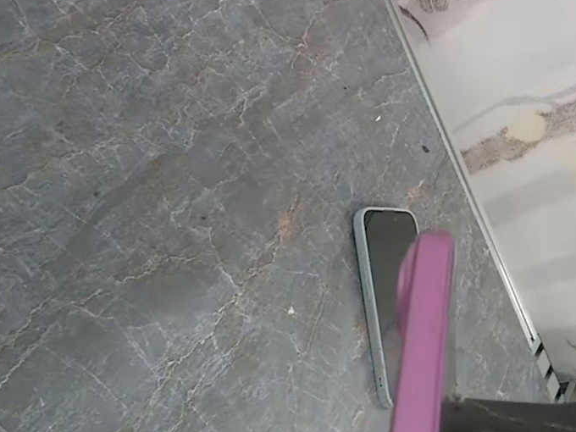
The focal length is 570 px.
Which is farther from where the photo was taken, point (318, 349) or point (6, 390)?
point (318, 349)

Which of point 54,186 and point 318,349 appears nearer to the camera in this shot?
point 54,186

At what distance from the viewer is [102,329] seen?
321 mm

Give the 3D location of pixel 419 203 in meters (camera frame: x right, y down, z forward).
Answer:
(0.129, -0.011, 0.528)

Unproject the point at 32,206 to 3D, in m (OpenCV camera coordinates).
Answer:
(-0.122, -0.005, 0.316)

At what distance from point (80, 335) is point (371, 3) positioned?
398 millimetres

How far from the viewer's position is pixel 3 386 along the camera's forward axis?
0.952ft

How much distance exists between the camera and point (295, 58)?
46.6 centimetres

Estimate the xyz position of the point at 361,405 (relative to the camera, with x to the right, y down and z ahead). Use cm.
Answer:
(5.8, 13.0, 42.1)

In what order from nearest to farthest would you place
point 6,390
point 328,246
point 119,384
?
point 6,390 → point 119,384 → point 328,246

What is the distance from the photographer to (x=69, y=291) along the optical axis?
31.7 centimetres

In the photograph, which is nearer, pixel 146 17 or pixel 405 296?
pixel 405 296

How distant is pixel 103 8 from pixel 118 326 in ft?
0.582

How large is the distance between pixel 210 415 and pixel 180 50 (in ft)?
0.713

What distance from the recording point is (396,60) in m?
0.561

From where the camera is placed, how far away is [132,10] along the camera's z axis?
0.380 meters

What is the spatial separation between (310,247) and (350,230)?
0.049m

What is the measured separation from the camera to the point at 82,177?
334 millimetres

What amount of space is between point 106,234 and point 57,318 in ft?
0.156

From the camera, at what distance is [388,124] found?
527 millimetres

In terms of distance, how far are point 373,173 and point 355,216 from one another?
0.054 meters

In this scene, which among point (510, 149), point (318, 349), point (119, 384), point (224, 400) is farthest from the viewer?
point (510, 149)

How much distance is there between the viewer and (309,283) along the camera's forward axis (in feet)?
1.373
